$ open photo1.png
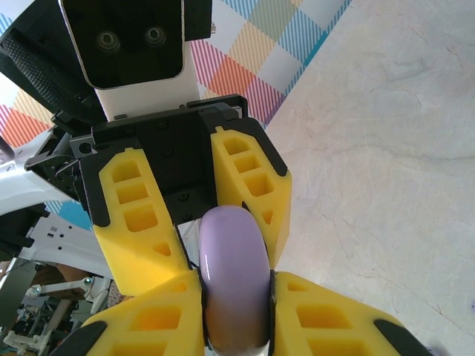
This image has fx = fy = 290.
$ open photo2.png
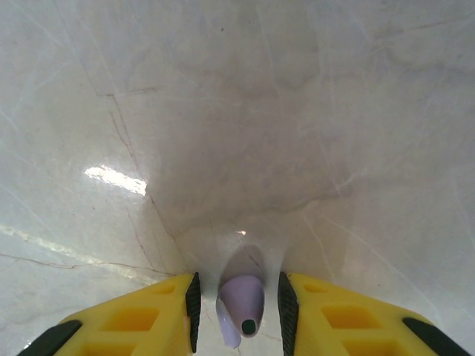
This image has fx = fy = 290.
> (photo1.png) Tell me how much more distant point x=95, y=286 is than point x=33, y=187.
Roughly 1104 mm farther from the camera.
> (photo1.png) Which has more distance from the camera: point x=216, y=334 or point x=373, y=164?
The more distant is point x=373, y=164.
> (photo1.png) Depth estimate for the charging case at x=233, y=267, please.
78 mm from the camera.
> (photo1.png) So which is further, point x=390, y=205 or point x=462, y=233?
Point x=390, y=205 is the more distant one.
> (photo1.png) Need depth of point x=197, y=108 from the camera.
Depth: 152 mm.
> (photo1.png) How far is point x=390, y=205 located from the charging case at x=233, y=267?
About 318 mm apart.
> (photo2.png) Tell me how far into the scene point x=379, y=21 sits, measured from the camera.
It's about 60 mm away.
